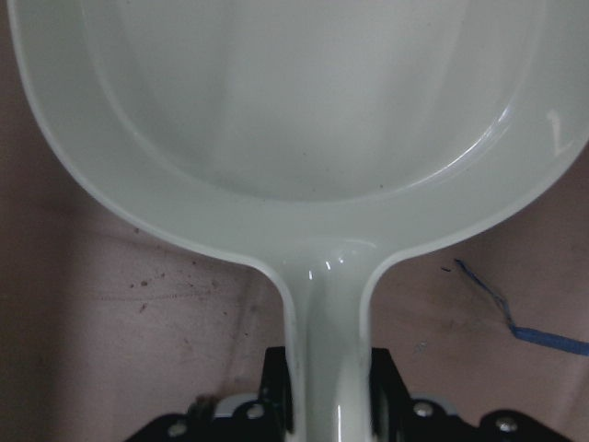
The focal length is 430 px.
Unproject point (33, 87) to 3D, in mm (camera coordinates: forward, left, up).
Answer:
(146, 90, 46)

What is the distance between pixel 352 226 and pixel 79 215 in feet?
0.776

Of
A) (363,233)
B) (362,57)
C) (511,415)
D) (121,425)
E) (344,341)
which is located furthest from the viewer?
(121,425)

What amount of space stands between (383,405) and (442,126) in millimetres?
121

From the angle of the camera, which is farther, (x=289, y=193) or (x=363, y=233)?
(x=289, y=193)

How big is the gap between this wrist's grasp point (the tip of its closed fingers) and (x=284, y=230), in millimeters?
57

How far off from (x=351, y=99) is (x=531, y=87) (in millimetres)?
74

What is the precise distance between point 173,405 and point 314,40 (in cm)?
29.1

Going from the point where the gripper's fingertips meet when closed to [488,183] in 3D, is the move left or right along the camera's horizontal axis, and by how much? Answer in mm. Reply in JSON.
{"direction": "right", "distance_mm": 61}

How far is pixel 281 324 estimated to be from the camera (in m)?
0.323

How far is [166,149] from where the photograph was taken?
190mm

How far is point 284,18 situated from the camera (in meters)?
0.192

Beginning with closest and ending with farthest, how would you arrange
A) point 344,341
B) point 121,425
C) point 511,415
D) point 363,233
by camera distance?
point 511,415 → point 344,341 → point 363,233 → point 121,425

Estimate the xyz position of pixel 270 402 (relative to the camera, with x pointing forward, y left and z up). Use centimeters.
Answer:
(11.7, 0.7, -5.0)

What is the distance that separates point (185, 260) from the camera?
319mm

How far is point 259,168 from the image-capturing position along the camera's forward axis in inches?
7.80

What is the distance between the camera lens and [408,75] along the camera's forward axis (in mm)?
193

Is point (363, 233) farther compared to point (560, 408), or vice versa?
point (560, 408)

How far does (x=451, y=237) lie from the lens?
0.478 ft

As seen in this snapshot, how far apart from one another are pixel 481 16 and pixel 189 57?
12.9 cm

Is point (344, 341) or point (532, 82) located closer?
point (344, 341)

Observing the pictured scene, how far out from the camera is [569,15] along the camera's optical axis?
163 mm

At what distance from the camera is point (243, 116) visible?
7.83 inches

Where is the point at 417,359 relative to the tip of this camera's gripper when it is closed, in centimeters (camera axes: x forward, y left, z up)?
(15.9, -7.8, -4.6)

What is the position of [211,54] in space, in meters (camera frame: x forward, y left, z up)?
(0.194, 0.039, 0.075)

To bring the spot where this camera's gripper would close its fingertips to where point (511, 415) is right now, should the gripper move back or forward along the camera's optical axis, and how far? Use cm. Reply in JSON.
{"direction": "back", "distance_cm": 5.6}
